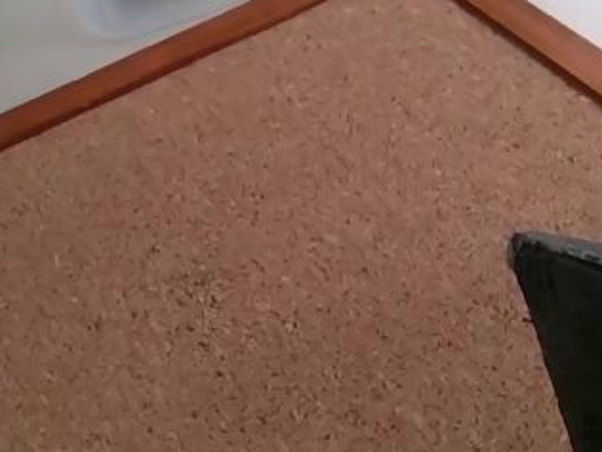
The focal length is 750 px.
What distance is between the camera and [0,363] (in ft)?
0.701

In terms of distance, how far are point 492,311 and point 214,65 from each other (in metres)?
0.144

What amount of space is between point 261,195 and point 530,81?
4.25 inches

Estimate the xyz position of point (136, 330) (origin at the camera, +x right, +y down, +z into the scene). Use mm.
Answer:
(-50, 32, 222)

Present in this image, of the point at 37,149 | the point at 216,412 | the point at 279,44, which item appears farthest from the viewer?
the point at 279,44

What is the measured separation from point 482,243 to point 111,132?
0.447 ft

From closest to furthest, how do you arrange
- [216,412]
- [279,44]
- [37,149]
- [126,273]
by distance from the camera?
[216,412]
[126,273]
[37,149]
[279,44]

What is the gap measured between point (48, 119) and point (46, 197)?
3.9 cm

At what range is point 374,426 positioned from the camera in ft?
0.668

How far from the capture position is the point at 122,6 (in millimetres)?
324

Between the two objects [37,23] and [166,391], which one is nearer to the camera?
[166,391]

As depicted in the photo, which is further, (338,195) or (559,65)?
(559,65)

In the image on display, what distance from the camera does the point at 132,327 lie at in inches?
8.78

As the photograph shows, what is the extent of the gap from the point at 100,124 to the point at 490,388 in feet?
0.539

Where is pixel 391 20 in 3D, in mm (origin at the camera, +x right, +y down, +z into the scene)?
(35, -83, 309)

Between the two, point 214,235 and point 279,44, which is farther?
point 279,44

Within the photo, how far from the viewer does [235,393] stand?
0.688ft

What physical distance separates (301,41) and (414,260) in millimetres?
112

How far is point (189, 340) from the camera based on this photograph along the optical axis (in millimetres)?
220

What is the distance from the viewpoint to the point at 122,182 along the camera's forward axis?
10.21 inches

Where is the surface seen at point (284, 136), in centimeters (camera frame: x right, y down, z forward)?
(-0.7, -3.2, 27.2)

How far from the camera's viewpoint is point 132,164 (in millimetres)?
265

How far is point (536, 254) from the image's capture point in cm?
9.9
